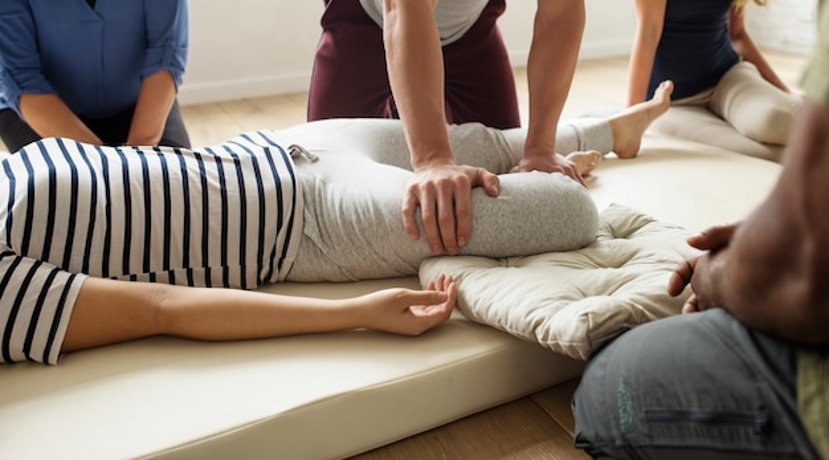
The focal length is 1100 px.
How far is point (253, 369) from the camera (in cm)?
153.8
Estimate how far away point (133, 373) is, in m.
1.532
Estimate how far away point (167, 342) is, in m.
1.607
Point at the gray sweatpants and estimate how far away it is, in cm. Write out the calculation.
Pixel: (380, 188)
Edge pixels: (306, 202), (587, 194)
Apparent size = sqrt((587 - 306)^2 + (202 - 194)^2) = 281 px
Actual size: about 44.4 cm
Distance = focal length * actual size / apparent size = 1100 * 44.4 / 281 = 173.8 cm
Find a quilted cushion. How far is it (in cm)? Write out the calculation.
Pixel: (574, 284)
Edge pixels: (423, 284), (695, 252)
Apparent size = sqrt((695 - 423)^2 + (284 - 252)^2) = 274 px
Actual size: about 40.6 cm
Distance = focal length * actual size / apparent size = 1100 * 40.6 / 274 = 163.0 cm
